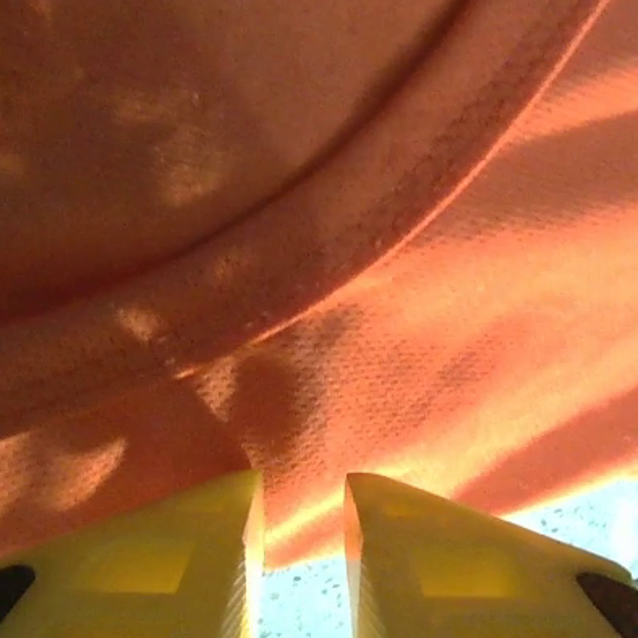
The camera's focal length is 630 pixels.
required lateral move for the orange fabric at [182, 187]: Left.
the orange fabric at [182, 187] approach-axis distance ahead of gripper: 1.9 centimeters.
up/down move to align with the orange fabric at [182, 187] (tool frame): Up 4.3 centimeters.
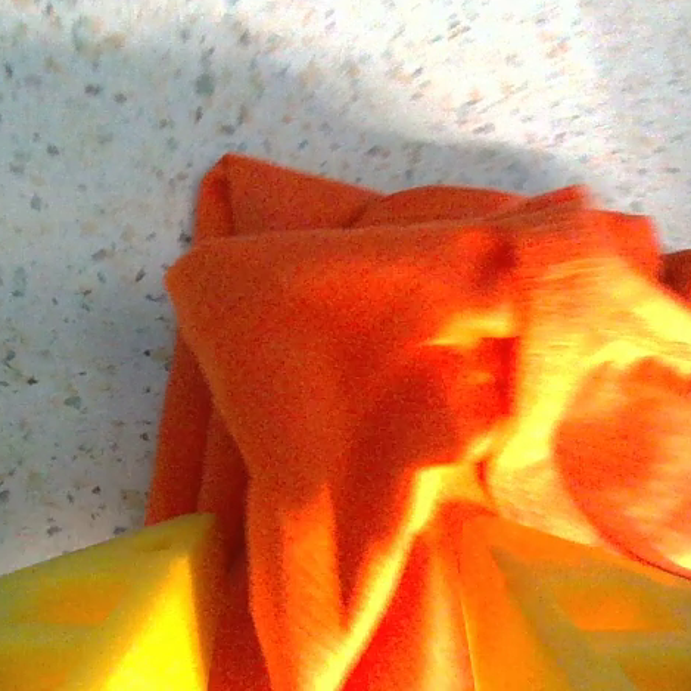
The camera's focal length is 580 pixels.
the orange fabric at [394, 358] approach-axis distance ahead of gripper: 1.3 centimeters.
up/down move to align with the orange fabric at [394, 358] (tool frame): Up 2.8 centimeters.
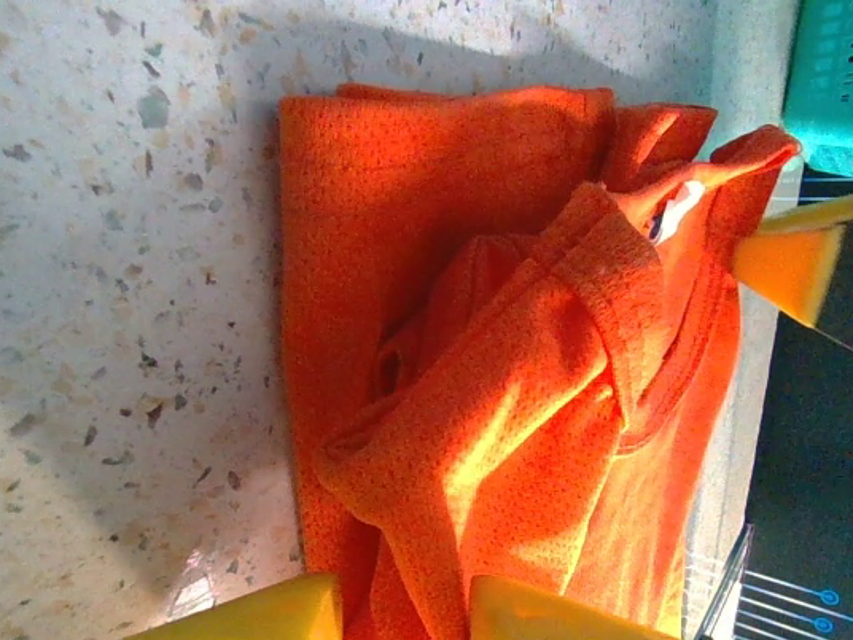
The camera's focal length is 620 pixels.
the orange fabric at [508, 370] approach-axis distance ahead of gripper: 2.0 centimeters.
up/down move to align with the orange fabric at [508, 370] (tool frame): Up 3.0 centimeters.
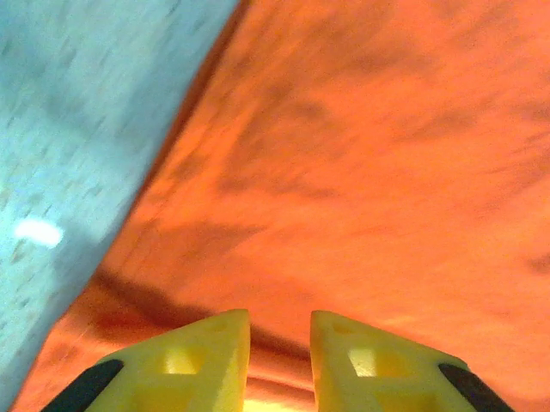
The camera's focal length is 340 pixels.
the orange fabric at [356, 171] approach-axis distance ahead of gripper: 7.5 centimeters.
up/down move to align with the orange fabric at [356, 171] (tool frame): Up 1.8 centimeters.
